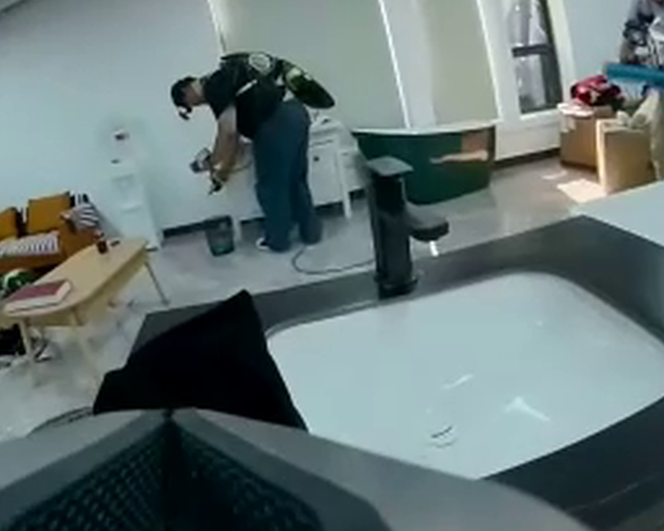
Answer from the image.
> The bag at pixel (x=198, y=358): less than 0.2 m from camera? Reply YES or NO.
NO
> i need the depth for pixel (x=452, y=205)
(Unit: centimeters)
about 332.5 cm
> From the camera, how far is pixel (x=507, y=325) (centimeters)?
about 52.3 cm
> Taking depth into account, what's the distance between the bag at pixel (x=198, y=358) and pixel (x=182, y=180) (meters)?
about 3.323 m
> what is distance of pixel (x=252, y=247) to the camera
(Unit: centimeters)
about 308.2 cm
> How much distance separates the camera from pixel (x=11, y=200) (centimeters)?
about 292.1 cm
